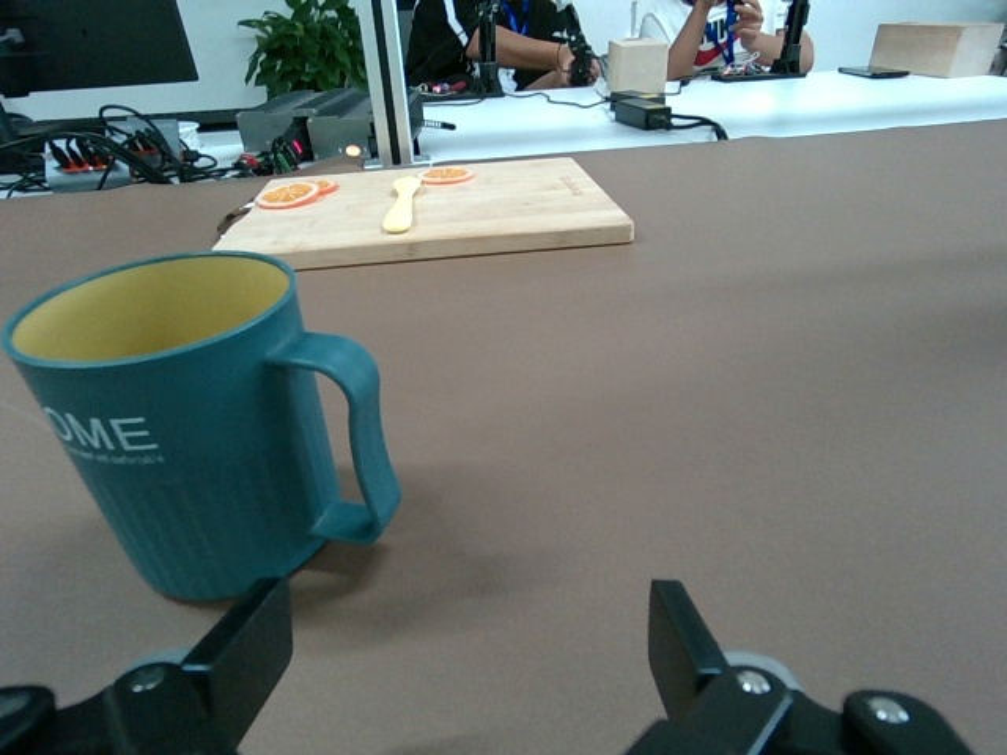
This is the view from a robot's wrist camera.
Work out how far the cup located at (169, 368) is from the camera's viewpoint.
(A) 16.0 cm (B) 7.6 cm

A

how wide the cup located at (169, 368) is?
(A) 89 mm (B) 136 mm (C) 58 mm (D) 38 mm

A

